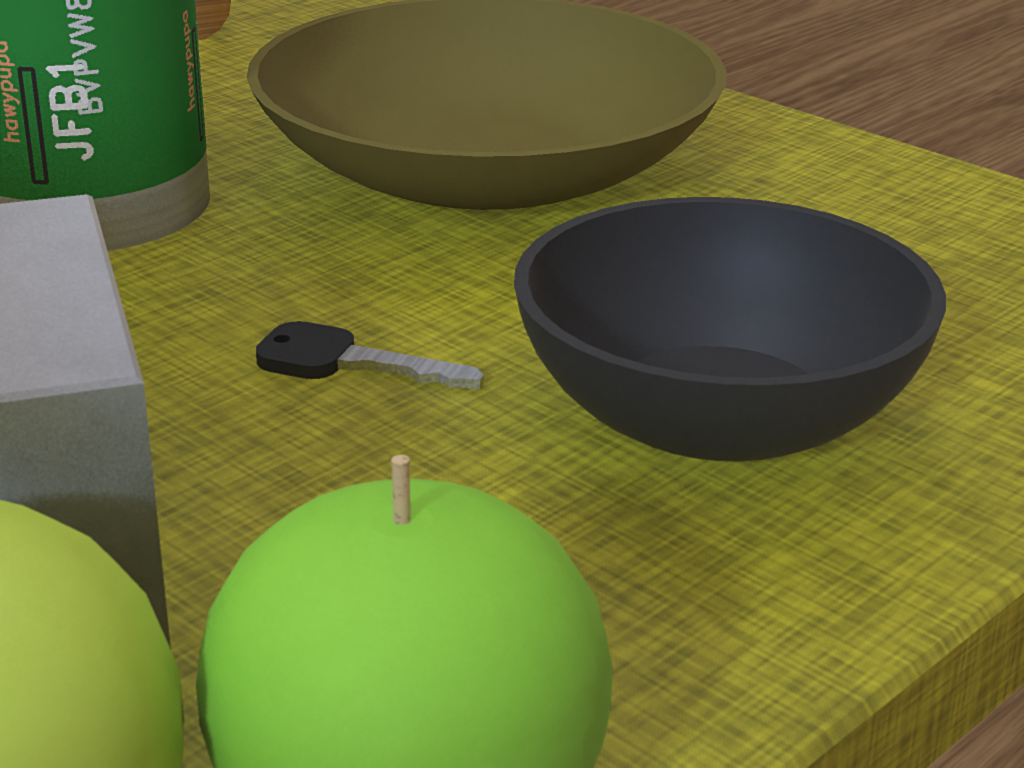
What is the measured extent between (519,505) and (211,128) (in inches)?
9.02

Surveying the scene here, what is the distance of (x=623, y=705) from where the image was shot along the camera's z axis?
314mm

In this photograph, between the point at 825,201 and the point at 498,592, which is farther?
the point at 825,201

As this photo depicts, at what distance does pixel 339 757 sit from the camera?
0.245 m

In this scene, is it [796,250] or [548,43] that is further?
[548,43]

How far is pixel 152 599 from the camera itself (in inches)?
12.12

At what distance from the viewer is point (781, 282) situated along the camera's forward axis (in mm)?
425

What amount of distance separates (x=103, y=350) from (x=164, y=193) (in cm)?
19.0

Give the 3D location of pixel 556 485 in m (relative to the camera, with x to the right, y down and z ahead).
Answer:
(0.009, 0.021, 0.377)

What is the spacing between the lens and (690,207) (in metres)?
0.426

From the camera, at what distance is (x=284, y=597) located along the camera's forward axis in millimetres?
253

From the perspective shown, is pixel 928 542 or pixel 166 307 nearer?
pixel 928 542

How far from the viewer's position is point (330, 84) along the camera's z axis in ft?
1.781

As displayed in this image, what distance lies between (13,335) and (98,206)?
174mm

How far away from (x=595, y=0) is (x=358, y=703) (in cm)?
260.9

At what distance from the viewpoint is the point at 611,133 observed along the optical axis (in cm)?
53.7

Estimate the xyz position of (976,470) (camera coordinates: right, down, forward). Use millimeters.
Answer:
(98, 18, 383)
